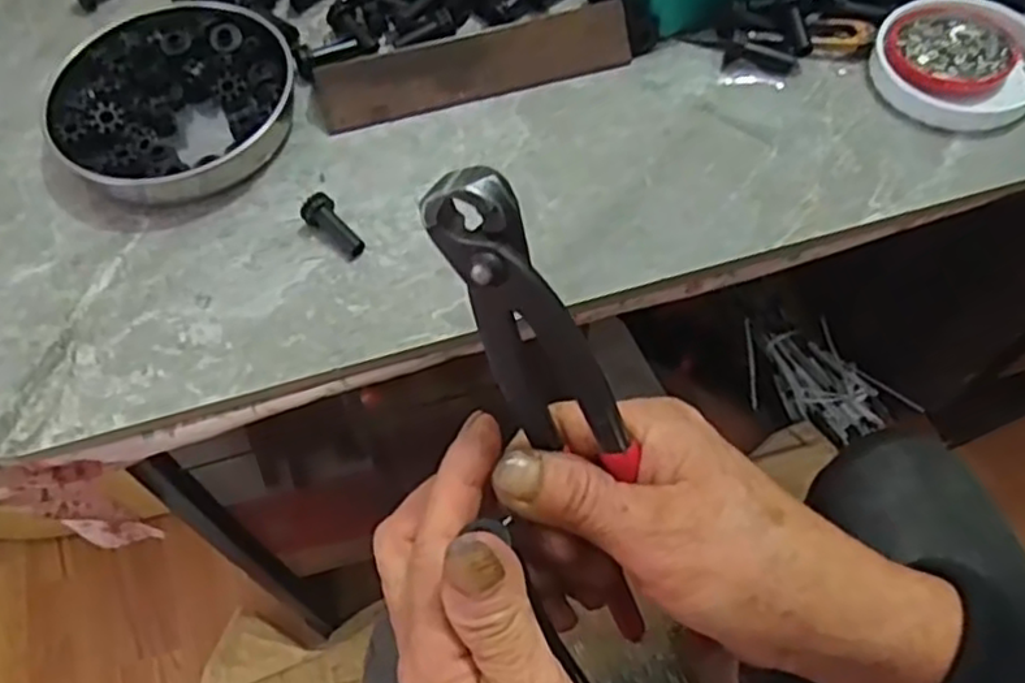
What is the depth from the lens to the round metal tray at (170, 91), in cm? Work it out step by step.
Edges: (45, 102), (294, 102)
Physical size across the line of sight ~ 14.3 cm
Size in pixels = 294 - 45 = 249 px
Focal length ~ 810 px
Distance from the camera = focal length * physical size / size in pixels = 810 * 14.3 / 249 = 46.5 cm
